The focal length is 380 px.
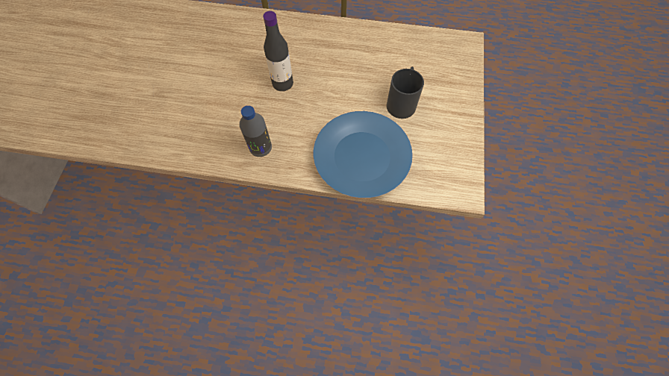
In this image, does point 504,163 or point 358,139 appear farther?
point 504,163

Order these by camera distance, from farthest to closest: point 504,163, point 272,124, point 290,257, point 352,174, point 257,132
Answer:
point 504,163 > point 290,257 > point 272,124 > point 352,174 > point 257,132

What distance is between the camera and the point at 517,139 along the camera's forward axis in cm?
173.7

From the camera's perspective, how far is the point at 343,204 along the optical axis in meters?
1.61

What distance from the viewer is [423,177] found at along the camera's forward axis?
0.95 metres

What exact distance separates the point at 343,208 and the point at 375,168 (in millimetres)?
664

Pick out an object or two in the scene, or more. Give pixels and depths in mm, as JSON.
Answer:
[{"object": "mug", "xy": [402, 101], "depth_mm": 952}, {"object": "bottle", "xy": [254, 132], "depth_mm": 873}, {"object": "plate", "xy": [363, 154], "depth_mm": 973}]

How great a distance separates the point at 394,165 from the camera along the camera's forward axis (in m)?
0.95

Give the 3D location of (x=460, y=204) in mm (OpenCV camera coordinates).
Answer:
(304, 39, 921)

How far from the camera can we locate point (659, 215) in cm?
158.7

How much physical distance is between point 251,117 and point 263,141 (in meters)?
0.09

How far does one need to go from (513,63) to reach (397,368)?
1.54 m

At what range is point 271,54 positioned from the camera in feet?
3.06

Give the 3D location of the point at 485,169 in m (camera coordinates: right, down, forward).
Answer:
(0.665, -0.080, 1.675)

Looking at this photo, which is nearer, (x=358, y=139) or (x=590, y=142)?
(x=358, y=139)

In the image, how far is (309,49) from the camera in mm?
1120

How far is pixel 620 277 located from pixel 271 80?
4.936 ft

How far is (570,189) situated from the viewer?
5.363 ft
